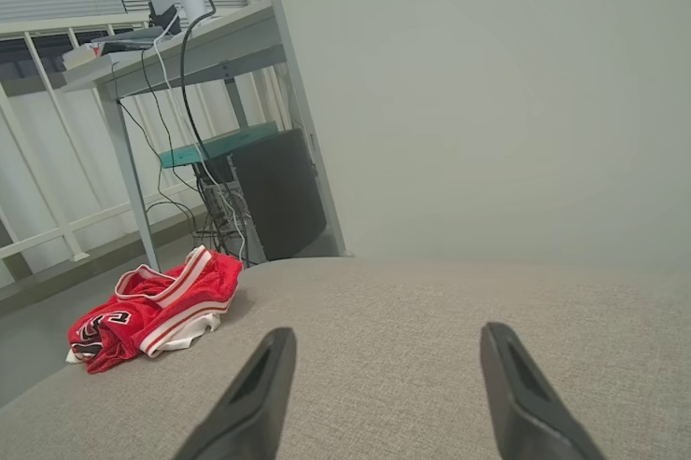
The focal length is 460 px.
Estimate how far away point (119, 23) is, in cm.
222.7
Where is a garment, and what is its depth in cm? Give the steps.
Pixel: (164, 306)
Edges: (68, 337), (236, 282)
Apparent size = sqrt((236 - 68)**2 + (337 - 282)**2) = 177 px
Real size ~ 18.6 cm
Depth = focal length * real size / apparent size = 460 * 18.6 / 177 = 48.3 cm
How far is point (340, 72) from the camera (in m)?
0.838
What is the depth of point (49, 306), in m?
2.059
